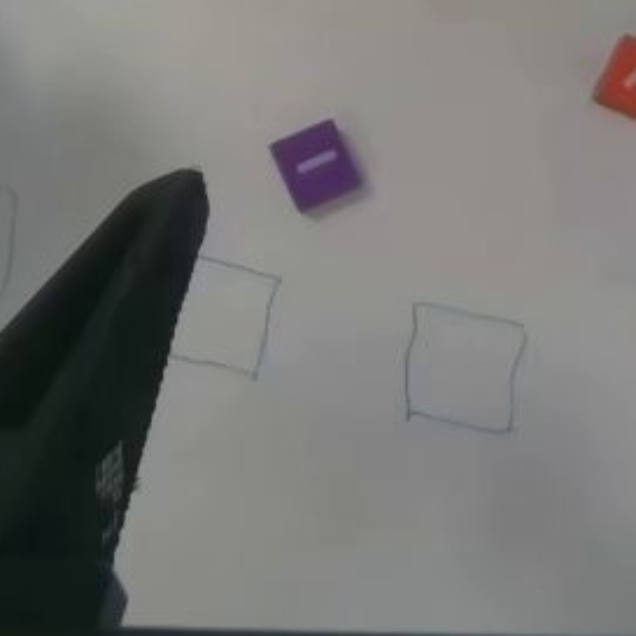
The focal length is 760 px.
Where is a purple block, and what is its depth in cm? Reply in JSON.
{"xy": [315, 164], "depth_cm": 31.9}
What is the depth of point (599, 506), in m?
0.327
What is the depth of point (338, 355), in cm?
32.6
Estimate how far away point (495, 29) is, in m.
0.349
